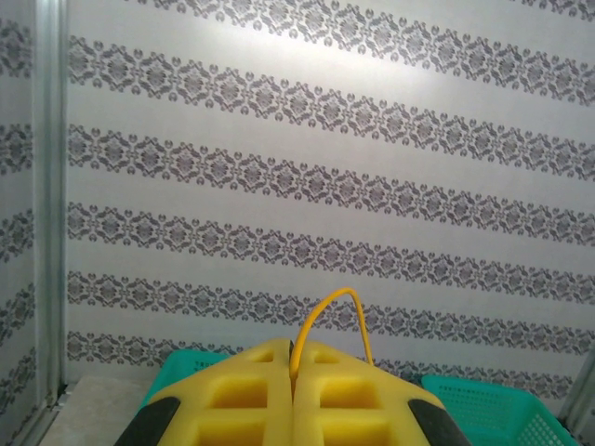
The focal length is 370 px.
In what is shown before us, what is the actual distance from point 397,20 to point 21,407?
952 millimetres

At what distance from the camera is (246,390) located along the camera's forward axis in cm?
7.3

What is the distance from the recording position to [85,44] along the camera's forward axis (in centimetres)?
56.7

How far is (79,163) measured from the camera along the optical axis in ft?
2.043

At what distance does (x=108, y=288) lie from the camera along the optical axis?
0.700 meters

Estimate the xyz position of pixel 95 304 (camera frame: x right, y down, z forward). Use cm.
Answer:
(-38.2, 15.2, 70.7)

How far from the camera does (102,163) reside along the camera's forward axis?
0.627 metres

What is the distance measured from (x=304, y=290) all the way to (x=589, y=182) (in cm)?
62.2

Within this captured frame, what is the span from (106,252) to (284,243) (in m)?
0.332

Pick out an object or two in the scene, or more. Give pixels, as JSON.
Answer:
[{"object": "yellow cable", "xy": [335, 295]}]

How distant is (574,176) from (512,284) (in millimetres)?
254

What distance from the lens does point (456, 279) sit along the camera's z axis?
0.777 m

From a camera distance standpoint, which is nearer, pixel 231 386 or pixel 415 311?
pixel 231 386

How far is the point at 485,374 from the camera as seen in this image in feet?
2.845

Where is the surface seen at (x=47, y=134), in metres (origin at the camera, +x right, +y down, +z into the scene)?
(-0.387, -0.146, 0.575)

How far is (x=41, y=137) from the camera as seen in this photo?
0.570 m

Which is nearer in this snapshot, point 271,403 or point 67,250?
point 271,403

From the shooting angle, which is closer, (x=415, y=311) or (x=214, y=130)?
(x=214, y=130)
